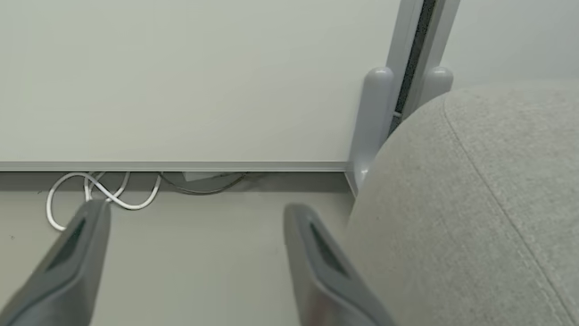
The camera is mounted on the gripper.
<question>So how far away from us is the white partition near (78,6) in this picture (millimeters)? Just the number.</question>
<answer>553</answer>
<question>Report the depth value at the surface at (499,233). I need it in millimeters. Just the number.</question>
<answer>262</answer>
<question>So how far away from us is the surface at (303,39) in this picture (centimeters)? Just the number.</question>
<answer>62.5</answer>
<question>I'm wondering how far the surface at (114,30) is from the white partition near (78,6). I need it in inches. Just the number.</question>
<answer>2.2</answer>
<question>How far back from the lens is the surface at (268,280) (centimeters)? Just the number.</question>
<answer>63.7</answer>
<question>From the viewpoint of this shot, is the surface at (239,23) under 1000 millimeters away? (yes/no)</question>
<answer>Yes</answer>
